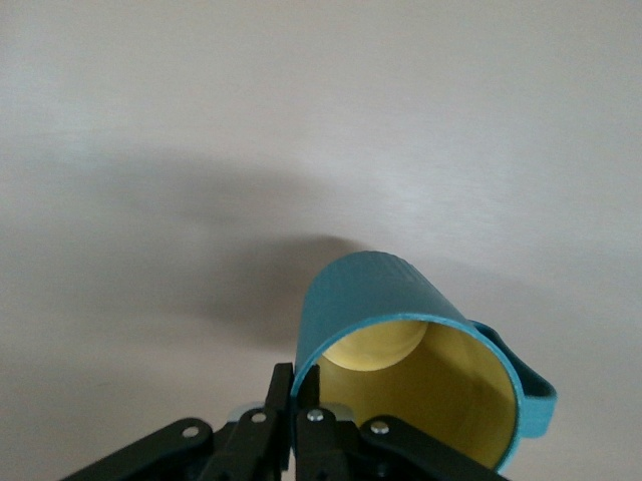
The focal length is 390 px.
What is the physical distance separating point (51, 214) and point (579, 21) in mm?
394

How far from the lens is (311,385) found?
0.459ft

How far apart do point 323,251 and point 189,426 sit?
0.184m

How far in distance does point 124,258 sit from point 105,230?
24mm

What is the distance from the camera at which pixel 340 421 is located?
124 mm

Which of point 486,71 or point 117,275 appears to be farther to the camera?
point 117,275

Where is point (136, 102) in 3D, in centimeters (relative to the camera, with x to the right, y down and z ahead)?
(-13.1, -9.8, 27.1)

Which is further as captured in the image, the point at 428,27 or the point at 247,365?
the point at 247,365

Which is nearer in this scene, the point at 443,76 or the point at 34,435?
the point at 443,76

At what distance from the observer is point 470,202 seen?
27.6 cm

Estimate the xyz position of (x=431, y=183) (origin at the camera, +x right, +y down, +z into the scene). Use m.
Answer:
(0.077, -0.041, 0.275)

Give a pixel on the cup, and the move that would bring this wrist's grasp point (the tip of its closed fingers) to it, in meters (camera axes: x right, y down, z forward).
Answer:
(421, 341), offset (0.067, -0.003, 0.060)

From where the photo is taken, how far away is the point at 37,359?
0.298 meters

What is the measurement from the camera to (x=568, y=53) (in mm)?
262

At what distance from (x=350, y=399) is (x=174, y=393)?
0.542ft

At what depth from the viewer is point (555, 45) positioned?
10.28 inches

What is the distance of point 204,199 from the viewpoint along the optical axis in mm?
279

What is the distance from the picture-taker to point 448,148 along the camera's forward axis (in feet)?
0.891
